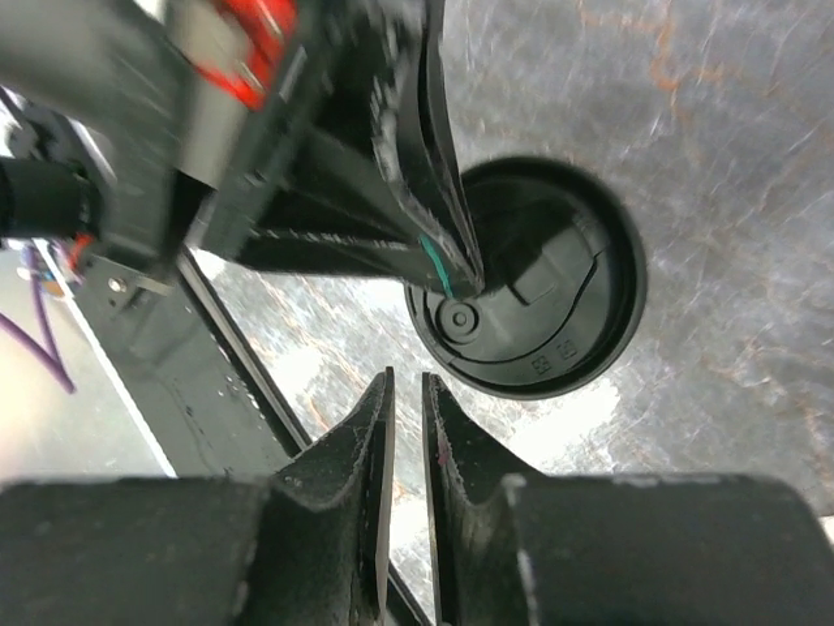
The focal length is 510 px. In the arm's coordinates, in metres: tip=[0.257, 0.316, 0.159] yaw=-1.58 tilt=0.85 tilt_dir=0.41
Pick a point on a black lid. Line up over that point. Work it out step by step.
Black lid: at (557, 313)
Spot straight below the gripper: (458, 358)
Error right in the picture ≈ 0.036 m
Error up in the picture ≈ 0.018 m
Picture right, in the arm's axes = (cos(yaw), sin(yaw)) = (cos(-1.58), sin(-1.58)) = (-0.009, -1.000)
Picture up, in the arm's axes = (-sin(yaw), cos(yaw)) = (1.000, -0.009)
Move = error right · picture right + error up · picture up = 0.036 · (-0.009, -1.000) + 0.018 · (1.000, -0.009) = (0.018, -0.036) m
New position = tip + move = (0.257, 0.316) + (0.018, -0.036) = (0.275, 0.280) m
Length of the move = √(0.018² + (-0.036)²) = 0.040 m
Already lined up (within 0.02 m)? 0.040 ≥ 0.02, so no
